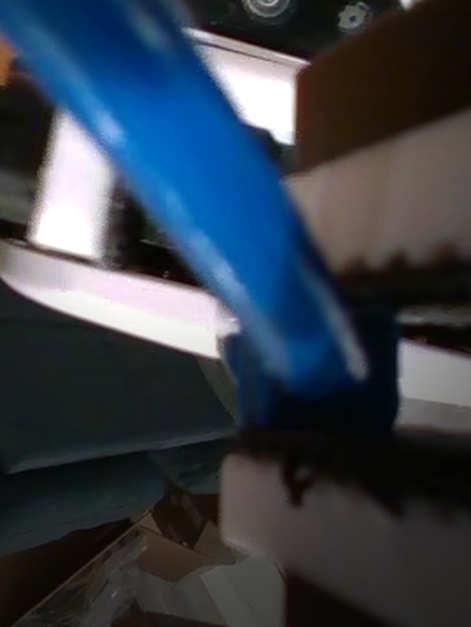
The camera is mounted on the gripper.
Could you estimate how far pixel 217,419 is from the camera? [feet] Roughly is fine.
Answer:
About 8 ft from the camera.
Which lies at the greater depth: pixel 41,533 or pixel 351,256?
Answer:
Pixel 41,533 is the more distant one.
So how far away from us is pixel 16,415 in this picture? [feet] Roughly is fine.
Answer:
That's 6 ft.
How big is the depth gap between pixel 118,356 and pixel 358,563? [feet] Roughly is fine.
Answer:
My estimate is 7 ft.
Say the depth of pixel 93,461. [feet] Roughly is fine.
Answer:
About 7 ft.
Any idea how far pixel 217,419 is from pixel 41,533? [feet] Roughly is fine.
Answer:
It comes to 2 ft.
